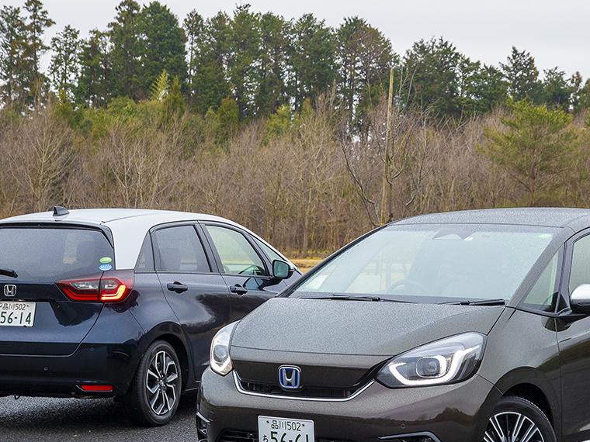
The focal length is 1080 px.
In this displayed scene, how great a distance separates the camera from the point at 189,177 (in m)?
64.3

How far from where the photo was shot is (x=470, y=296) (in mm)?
5756

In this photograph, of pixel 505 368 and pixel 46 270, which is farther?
pixel 46 270

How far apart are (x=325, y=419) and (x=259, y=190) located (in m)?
61.0

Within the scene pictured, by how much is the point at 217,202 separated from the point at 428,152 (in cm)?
1825

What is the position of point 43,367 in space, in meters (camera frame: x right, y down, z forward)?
(-1.83, 1.07, 7.89)

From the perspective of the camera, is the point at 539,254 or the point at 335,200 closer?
the point at 539,254

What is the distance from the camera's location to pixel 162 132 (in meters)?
68.5

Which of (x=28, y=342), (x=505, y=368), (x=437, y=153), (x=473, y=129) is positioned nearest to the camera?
(x=505, y=368)

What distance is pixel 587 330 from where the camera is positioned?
5908 mm

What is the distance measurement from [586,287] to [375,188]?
1579 inches

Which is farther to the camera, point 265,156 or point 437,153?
point 265,156

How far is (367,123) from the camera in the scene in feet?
174

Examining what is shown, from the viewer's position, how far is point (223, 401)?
546 cm

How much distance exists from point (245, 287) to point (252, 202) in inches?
2218

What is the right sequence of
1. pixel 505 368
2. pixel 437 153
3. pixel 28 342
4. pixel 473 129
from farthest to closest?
pixel 473 129 > pixel 437 153 > pixel 28 342 > pixel 505 368

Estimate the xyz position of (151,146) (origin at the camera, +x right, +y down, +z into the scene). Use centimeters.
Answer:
(-811, -424, 6154)

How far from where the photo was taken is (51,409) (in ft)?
31.1

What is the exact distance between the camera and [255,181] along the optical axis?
66.0 m

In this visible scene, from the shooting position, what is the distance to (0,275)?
8.19 m

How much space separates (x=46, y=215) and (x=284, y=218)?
55057mm

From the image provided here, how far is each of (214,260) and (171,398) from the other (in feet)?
4.42

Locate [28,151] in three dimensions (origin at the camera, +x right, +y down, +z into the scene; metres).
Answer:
(-14.62, -3.80, 59.76)
